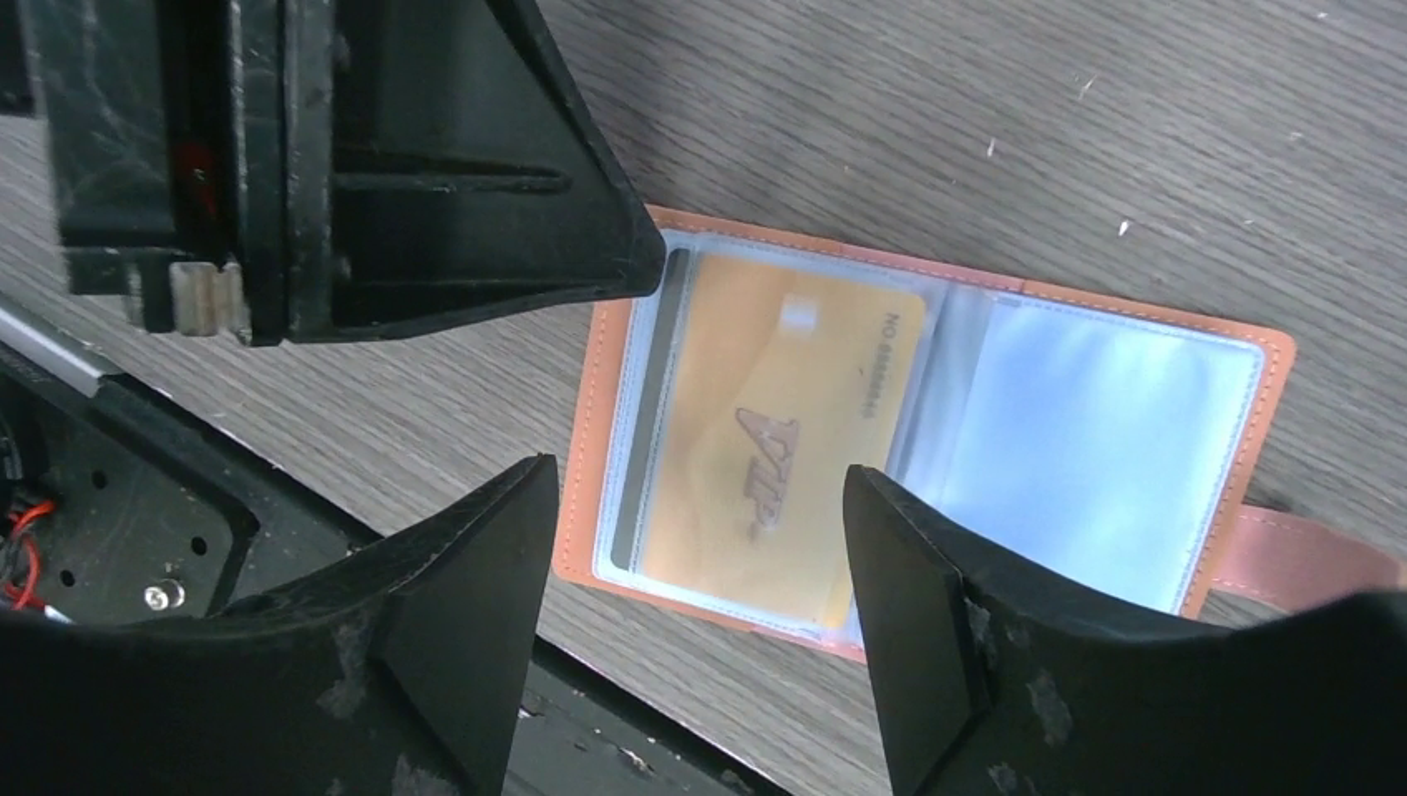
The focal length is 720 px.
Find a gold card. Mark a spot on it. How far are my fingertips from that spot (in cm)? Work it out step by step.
Where the fingertips would meet: pixel (692, 482), depth: about 14.9 cm
Gold card: pixel (798, 344), depth: about 17.4 cm
Ahead = object depth - fingertip depth = 17.4 - 14.9 = 2.5 cm
Right of the fingertips: about 2.5 cm
Down from the fingertips: about -3.1 cm
Straight-line distance = sqrt(ahead^2 + right^2 + down^2) = sqrt(2.5^2 + 2.5^2 + (-3.1)^2) = 4.7 cm
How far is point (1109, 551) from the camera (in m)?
0.17
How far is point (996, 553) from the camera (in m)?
0.10
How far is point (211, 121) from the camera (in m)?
0.09
